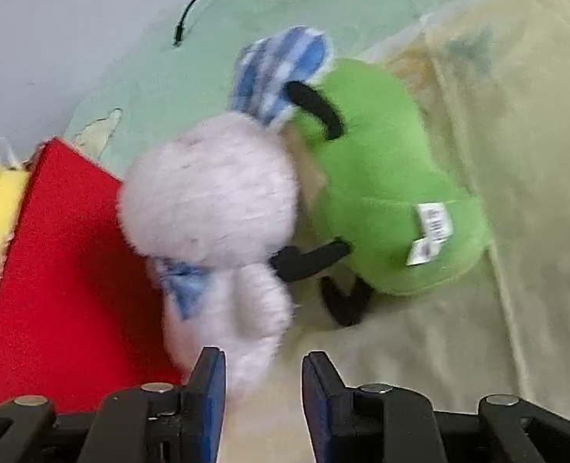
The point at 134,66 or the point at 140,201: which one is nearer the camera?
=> the point at 140,201
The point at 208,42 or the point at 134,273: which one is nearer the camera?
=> the point at 134,273
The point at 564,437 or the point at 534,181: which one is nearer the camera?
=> the point at 564,437
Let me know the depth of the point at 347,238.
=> approximately 9.2 inches
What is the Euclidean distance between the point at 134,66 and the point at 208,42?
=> approximately 6.5 inches
